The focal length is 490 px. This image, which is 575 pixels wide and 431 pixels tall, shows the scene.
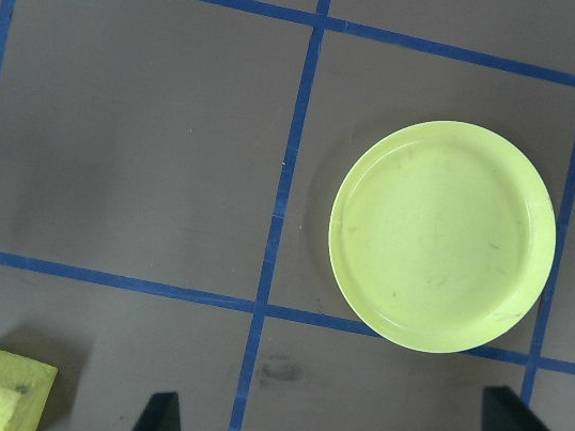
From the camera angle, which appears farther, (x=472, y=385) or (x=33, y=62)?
(x=472, y=385)

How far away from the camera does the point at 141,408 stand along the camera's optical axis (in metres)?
0.403

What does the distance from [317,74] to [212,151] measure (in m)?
0.105

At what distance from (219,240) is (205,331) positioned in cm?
7.5

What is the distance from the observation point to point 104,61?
389mm

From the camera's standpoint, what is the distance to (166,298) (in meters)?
0.400

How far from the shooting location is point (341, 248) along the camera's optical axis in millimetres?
398

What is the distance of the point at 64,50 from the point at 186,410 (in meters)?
0.302

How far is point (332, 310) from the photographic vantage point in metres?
0.407

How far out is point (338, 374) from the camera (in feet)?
1.343

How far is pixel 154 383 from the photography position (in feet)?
1.320

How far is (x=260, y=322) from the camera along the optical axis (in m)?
0.404

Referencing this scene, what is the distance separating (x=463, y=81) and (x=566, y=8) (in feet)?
0.351

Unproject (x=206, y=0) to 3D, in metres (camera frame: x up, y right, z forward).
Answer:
(0.170, -0.064, 0.390)

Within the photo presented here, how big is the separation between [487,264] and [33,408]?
0.374 metres

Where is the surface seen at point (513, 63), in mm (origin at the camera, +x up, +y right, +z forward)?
(125, 186, 405)

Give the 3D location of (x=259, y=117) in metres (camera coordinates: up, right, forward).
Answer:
(0.079, -0.023, 0.397)

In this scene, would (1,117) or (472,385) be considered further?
(472,385)

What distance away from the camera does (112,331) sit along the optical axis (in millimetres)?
399

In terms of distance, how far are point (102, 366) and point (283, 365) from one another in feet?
0.481

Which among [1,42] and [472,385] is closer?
[1,42]
